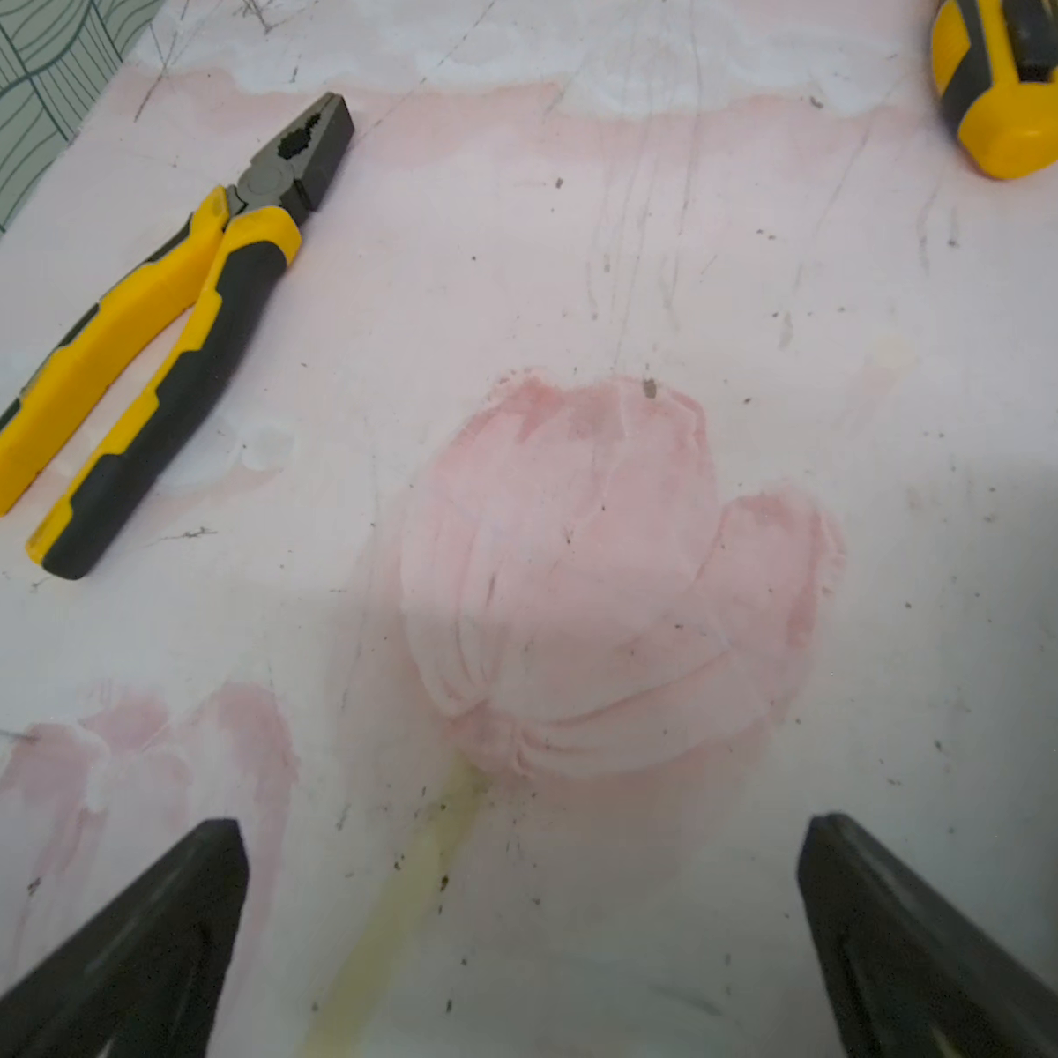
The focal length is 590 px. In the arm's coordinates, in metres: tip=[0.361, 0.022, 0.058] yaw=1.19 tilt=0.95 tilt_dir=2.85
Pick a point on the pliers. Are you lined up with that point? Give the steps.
Pliers: pixel (219, 266)
Spot straight below the gripper: (546, 850)
Gap right in the image ~ -0.100 m
Gap up in the image ~ 0.155 m
Image right, in the arm's axes = (cos(yaw), sin(yaw)) = (cos(1.19), sin(1.19)) = (0.372, 0.928)
Image up, in the arm's axes = (-sin(yaw), cos(yaw)) = (-0.928, 0.372)
Move = gap right * image right + gap up * image up = -0.100 * (0.372, 0.928) + 0.155 * (-0.928, 0.372) = (-0.181, -0.035) m
New position = tip + move = (0.361, 0.022) + (-0.181, -0.035) = (0.180, -0.013) m
Length of the move = sqrt((-0.181)**2 + (-0.035)**2) = 0.184 m
Lined up (within 0.02 m)? 0.184 >= 0.02, so no
